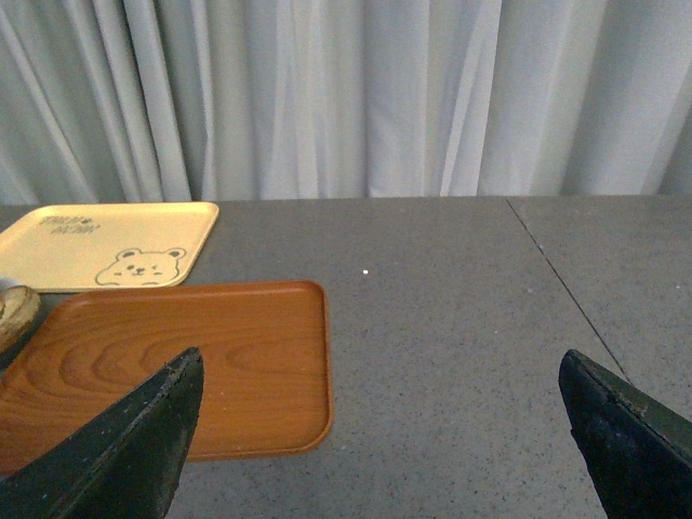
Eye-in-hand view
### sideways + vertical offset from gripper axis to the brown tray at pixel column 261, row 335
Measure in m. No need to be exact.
0.10 m to the left, 0.22 m down.

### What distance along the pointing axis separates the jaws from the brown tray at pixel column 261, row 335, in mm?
276 mm.

